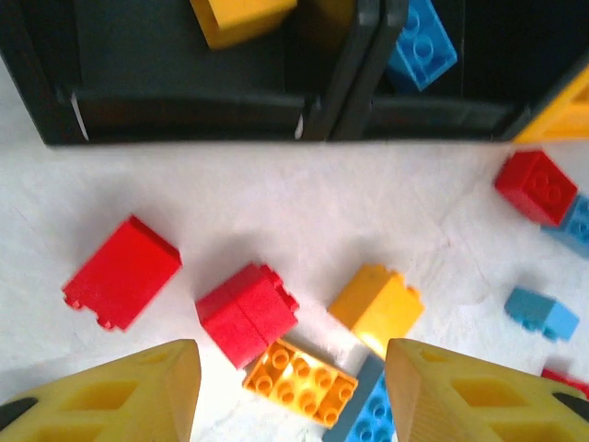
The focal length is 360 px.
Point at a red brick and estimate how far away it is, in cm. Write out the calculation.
Location: (247, 313)
Endpoints: (212, 339), (284, 289)
Size in pixels = √((284 - 212)² + (339 - 289)²) = 88 px
True size ≈ 4.6 cm
Distance = focal length × true size / size in pixels = 360 × 4.6 / 88 = 18.8 cm
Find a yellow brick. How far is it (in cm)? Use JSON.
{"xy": [377, 304], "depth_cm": 19.7}
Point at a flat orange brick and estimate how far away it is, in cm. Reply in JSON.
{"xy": [300, 382], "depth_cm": 20.0}
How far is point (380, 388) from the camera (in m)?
0.219
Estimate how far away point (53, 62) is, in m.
0.129
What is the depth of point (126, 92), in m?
0.134
